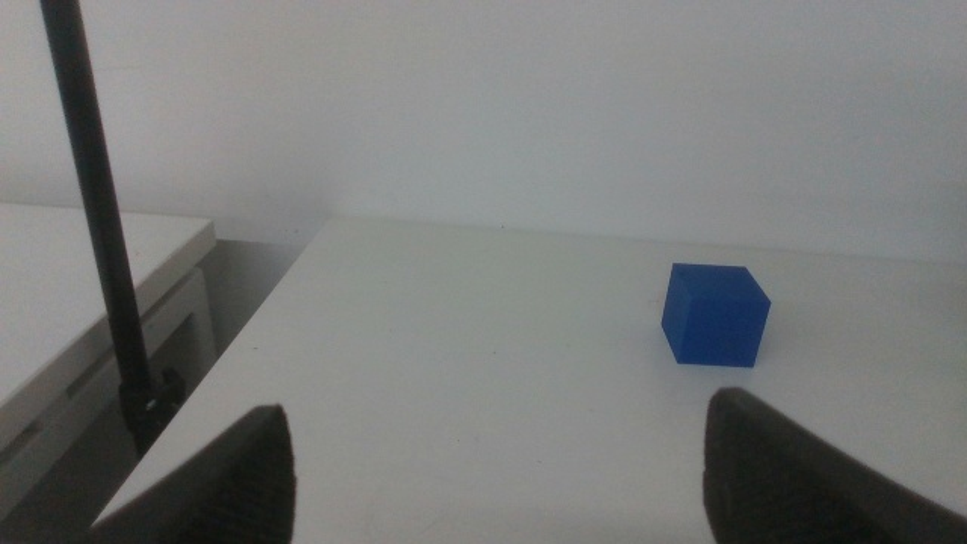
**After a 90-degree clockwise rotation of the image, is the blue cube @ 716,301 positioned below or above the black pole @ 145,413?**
Below

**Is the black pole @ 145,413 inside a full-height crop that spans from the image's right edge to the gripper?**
No

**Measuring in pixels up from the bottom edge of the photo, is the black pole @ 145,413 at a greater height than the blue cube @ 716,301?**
No

